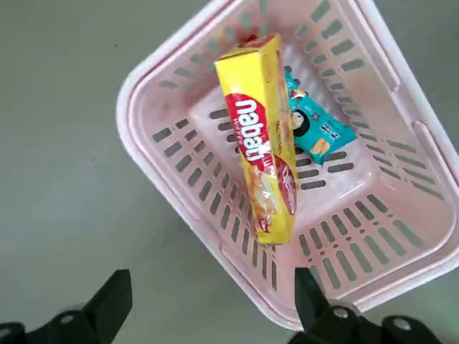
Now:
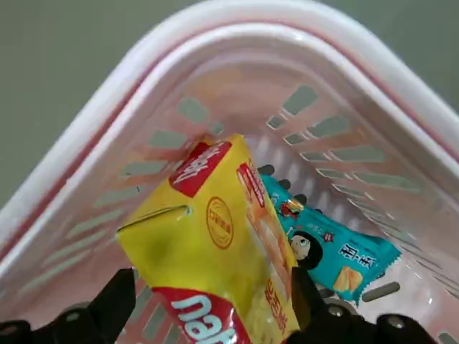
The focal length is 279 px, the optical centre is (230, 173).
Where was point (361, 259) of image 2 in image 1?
[331, 134]
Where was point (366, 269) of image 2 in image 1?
[333, 141]
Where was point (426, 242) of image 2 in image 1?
[369, 115]
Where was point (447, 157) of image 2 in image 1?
[376, 41]
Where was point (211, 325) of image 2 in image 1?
[252, 118]
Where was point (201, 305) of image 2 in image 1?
[250, 106]
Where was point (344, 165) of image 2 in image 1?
[336, 61]
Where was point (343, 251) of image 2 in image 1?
[322, 127]
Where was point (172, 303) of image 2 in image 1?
[236, 103]
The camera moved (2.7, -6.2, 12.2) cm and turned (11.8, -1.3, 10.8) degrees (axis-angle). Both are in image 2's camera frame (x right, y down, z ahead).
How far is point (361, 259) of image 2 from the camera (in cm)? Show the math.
Same point in image 1: (331, 134)
Lens distortion: small
With the camera's turn undone = (331, 134) rotated by (-11.8, 1.3, -10.8) degrees = (333, 173)
Disparity in y = 173 − 259 = -86 px
Pixels from centre = 173 − 173 = 0 px
Depth = (focal length × move down − pixels from centre × move ahead) ÷ disparity = (279 × (-6.2) − 0 × 12.2) ÷ (-86) = (-1729.8 − 0) ÷ (-86) = -1729.8 ÷ (-86) = 20.1 cm
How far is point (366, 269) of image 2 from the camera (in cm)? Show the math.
Same point in image 1: (333, 141)
Lens distortion: small
With the camera's turn undone = (333, 141) rotated by (-11.8, 1.3, -10.8) degrees = (337, 179)
Disparity in y = 179 − 269 = -90 px
Pixels from centre = 179 − 173 = 6 px
Depth = (focal length × move down − pixels from centre × move ahead) ÷ disparity = (279 × (-6.2) − 6 × 12.2) ÷ (-90) = (-1729.8 − 73.2) ÷ (-90) = -1803 ÷ (-90) = 20.0 cm
